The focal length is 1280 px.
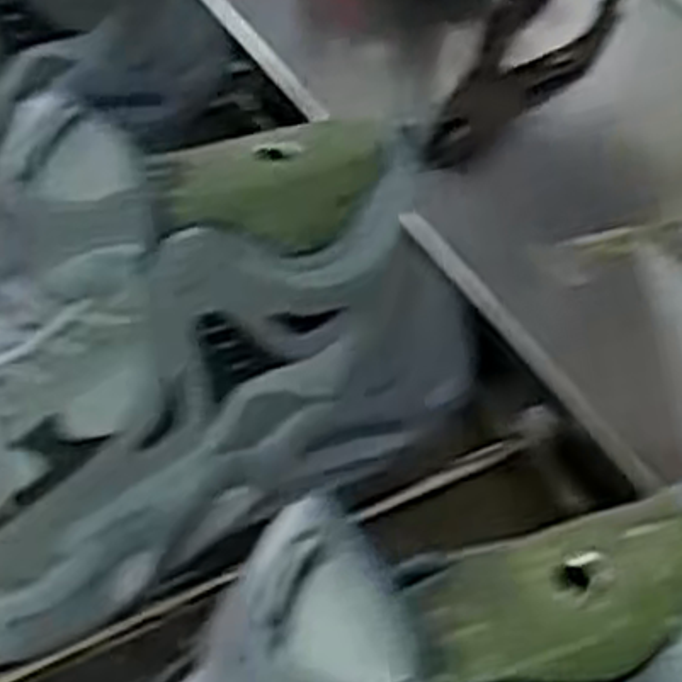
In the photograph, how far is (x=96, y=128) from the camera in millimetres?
436

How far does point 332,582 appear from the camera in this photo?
31.4cm

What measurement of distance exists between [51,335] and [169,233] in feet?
0.181

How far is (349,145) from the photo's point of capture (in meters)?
0.492

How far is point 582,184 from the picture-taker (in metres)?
0.689

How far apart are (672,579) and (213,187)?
0.690 feet

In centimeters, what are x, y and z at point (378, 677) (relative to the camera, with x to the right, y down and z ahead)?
(0.9, 8.1, 31.1)

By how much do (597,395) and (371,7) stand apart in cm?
34.0

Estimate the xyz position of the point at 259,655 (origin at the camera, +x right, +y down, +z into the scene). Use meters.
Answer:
(-0.021, 0.079, 0.327)

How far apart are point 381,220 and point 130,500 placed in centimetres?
14.4

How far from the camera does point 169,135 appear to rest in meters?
0.698

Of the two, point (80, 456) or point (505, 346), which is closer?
point (80, 456)

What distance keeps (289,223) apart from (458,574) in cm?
17.2

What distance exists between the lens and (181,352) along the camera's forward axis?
47.1 cm

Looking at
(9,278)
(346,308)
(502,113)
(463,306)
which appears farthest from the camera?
(502,113)

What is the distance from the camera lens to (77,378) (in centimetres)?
45.7

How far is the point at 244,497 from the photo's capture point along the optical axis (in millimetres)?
515

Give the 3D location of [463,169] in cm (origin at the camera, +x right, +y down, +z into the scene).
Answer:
(6.3, -8.8, 65.2)

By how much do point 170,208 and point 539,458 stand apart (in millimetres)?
218

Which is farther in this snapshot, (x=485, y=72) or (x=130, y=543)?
(x=485, y=72)

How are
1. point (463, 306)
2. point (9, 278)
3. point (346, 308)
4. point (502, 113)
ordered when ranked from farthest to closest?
point (502, 113) → point (463, 306) → point (346, 308) → point (9, 278)

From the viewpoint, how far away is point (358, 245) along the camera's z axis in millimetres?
497

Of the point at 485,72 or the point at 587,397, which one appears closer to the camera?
the point at 587,397
